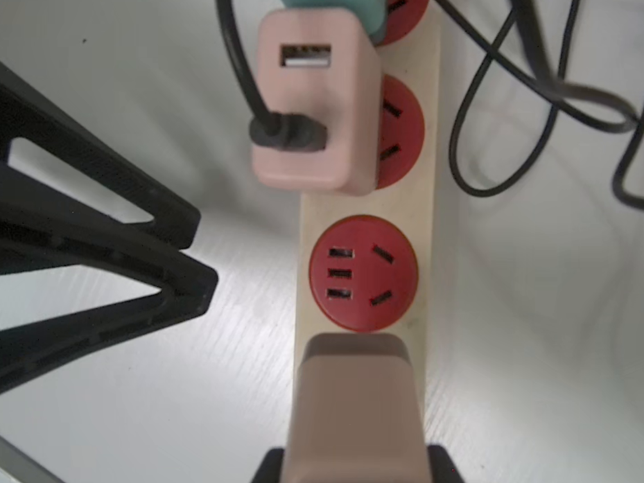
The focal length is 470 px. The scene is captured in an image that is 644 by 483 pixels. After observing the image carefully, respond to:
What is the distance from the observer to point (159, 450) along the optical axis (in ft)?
0.69

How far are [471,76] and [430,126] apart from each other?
0.04m

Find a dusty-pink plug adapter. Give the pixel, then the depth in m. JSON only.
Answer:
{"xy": [355, 400], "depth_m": 0.092}

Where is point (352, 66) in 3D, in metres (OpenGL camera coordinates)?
(0.007, 0.039, -0.107)

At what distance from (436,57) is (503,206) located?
62mm

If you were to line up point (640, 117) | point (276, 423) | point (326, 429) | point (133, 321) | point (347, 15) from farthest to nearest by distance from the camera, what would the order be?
point (276, 423) > point (640, 117) > point (133, 321) > point (347, 15) > point (326, 429)

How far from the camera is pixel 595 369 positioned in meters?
0.17

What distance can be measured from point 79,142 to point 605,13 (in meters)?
0.19

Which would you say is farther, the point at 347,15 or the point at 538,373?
the point at 538,373

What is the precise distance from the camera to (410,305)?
15.5 centimetres

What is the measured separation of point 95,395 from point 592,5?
252 millimetres

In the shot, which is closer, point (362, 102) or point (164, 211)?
point (362, 102)

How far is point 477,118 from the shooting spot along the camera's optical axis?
17.5cm

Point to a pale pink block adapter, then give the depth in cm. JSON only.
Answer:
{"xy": [315, 104], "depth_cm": 11.0}

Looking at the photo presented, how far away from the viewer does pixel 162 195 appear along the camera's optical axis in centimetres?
16.5

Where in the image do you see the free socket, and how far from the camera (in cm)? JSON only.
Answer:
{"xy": [362, 274], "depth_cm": 15.7}

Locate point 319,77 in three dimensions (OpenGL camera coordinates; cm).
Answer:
(0.0, 3.7, -10.9)

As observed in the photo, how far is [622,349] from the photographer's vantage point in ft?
0.56

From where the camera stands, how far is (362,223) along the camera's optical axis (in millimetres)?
155

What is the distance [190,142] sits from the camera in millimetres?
198
